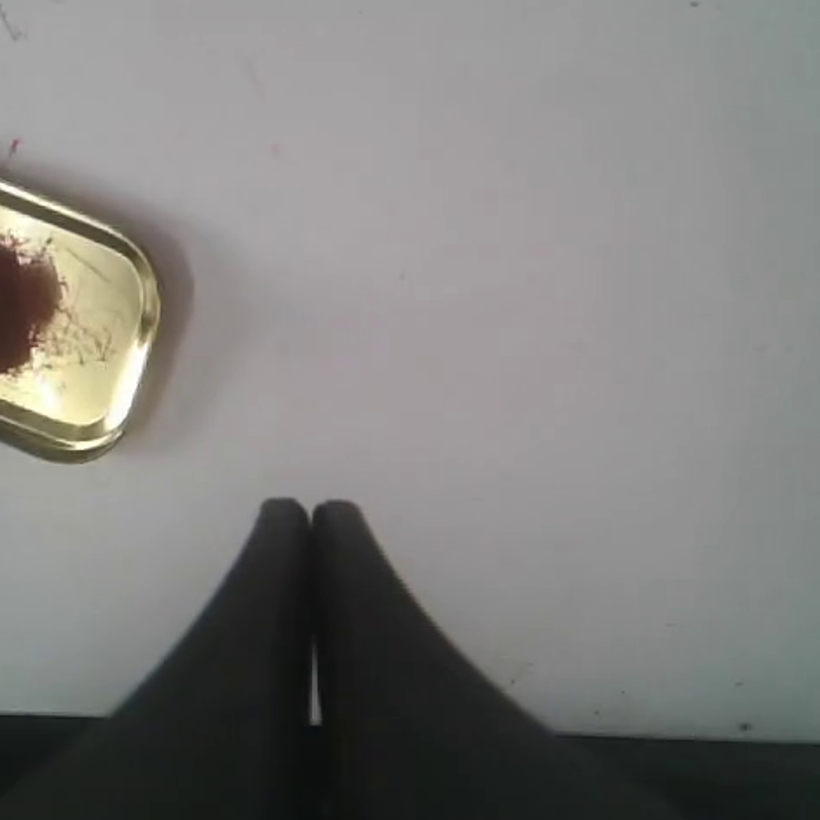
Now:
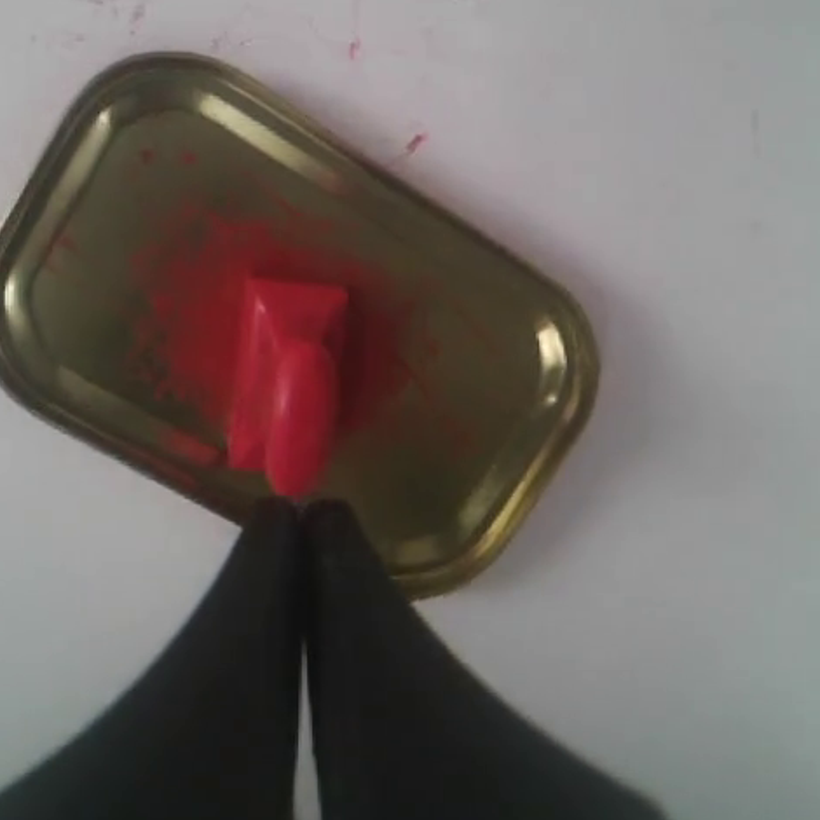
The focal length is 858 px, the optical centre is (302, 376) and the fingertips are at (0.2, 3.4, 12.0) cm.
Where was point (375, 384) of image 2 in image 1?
[34, 316]
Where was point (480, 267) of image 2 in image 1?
[74, 222]
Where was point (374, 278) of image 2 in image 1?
[11, 243]
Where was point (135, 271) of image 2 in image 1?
out of view
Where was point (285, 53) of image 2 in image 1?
out of view
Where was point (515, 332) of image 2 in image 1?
[114, 263]
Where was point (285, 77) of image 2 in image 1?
out of view
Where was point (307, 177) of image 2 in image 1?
out of view
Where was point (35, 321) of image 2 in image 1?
out of view
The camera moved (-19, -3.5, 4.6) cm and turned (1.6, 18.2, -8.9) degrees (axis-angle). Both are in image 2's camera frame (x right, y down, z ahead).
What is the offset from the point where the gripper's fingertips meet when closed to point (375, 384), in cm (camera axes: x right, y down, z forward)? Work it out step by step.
Same point in image 1: (34, 316)
Lens distortion: small
Corrected for the turn = (34, 316) rotated by (-1.6, -18.2, 8.9) degrees = (-295, 261)
Parallax in x = -295 - 375 = -670 px
Pixels from centre = -295 - 302 = -597 px
Depth = (focal length * move right - pixels from centre * move ahead) / parallax = (858 * (-19) - (-597) * 4.6) / (-670) = (-16302 - (-2746.2)) / (-670) = -13555.8 / (-670) = 20.2 cm
Right of the camera = (x - centre x) * depth / focal length = (375 - 302) * 20.2 / 858 = 1.7 cm
Down from the camera = (y - centre y) * depth / focal length = (384 - 376) * 20.2 / 858 = 0.2 cm
From the fingertips = (right, down, depth) - fingertips = (1.7, 0.2, 20.2) - (0.2, 3.4, 12.0) = (1.5, -3.2, 8.2) cm
Would closing now pinch that exact spot? no
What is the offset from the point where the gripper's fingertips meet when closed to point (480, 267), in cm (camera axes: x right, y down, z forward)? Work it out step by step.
Same point in image 1: (74, 222)
Lens distortion: small
Corrected for the turn = (74, 222) rotated by (-1.6, -18.2, 8.9) degrees = (-222, 165)
Parallax in x = -222 - 480 = -702 px
Pixels from centre = -222 - 302 = -524 px
Depth = (focal length * move right - pixels from centre * move ahead) / parallax = (858 * (-19) - (-524) * 4.6) / (-702) = (-16302 - (-2410.4)) / (-702) = -13891.6 / (-702) = 19.8 cm
Right of the camera = (x - centre x) * depth / focal length = (480 - 302) * 19.8 / 858 = 4.1 cm
Down from the camera = (y - centre y) * depth / focal length = (267 - 376) * 19.8 / 858 = -2.5 cm
From the fingertips = (right, down, depth) - fingertips = (4.1, -2.5, 19.8) - (0.2, 3.4, 12.0) = (3.9, -5.9, 7.8) cm
Would closing now pinch that exact spot? no
